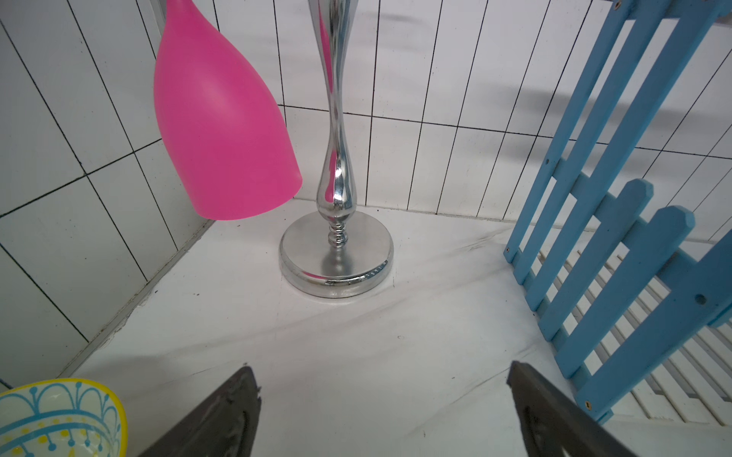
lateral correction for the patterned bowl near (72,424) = left
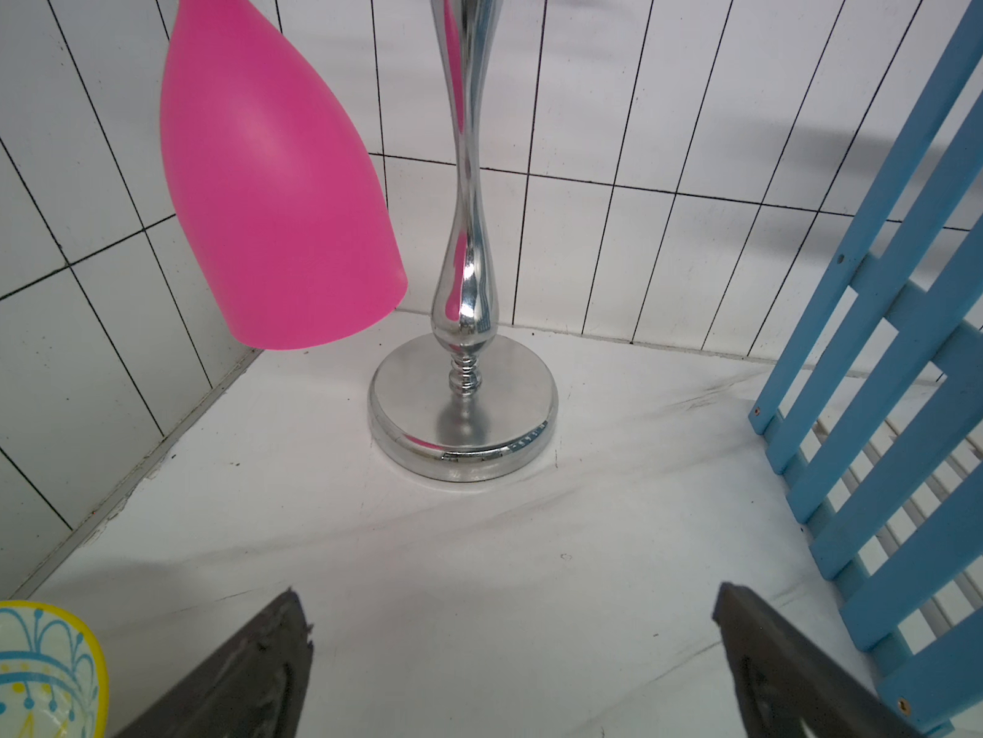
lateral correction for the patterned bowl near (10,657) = left
